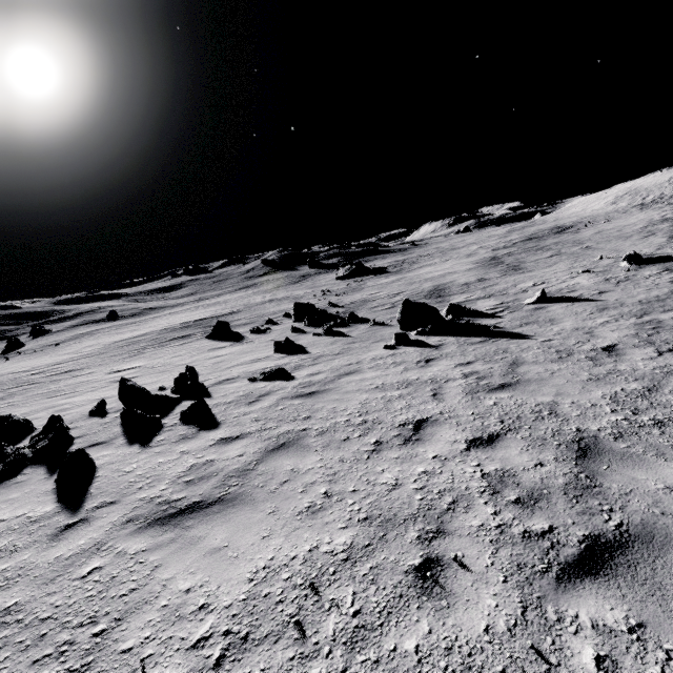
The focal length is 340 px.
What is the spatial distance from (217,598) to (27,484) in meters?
4.64

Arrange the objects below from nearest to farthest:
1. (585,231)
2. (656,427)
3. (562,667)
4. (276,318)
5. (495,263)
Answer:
(562,667) → (656,427) → (276,318) → (495,263) → (585,231)

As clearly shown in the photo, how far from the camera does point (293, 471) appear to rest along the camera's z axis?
4.56 m

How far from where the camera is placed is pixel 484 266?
32125 mm

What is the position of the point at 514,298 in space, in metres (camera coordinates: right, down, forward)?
(8.98, -1.93, 16.95)

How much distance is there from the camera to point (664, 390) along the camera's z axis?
18.1ft

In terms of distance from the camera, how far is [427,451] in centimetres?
459

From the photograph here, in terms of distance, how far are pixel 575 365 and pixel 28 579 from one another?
919cm

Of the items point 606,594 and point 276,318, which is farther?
point 276,318

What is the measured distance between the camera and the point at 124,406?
8.78 m

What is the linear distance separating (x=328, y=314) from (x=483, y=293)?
31.6 feet

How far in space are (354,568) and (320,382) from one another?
5.99 metres

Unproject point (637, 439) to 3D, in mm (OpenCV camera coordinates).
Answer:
(3809, 1296, 4254)

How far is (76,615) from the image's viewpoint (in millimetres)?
2764

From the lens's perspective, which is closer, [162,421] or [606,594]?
[606,594]

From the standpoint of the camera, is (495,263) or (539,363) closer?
(539,363)

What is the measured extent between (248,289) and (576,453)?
230ft

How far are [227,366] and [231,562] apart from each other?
10522 millimetres

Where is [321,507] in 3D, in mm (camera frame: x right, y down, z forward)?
(-169, 1898, 3738)

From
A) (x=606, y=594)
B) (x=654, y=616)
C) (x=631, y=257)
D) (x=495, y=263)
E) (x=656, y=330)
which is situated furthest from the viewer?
(x=495, y=263)

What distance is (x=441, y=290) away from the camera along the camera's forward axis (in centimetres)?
2411

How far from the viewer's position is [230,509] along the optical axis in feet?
12.9

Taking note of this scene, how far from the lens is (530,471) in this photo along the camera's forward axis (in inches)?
153
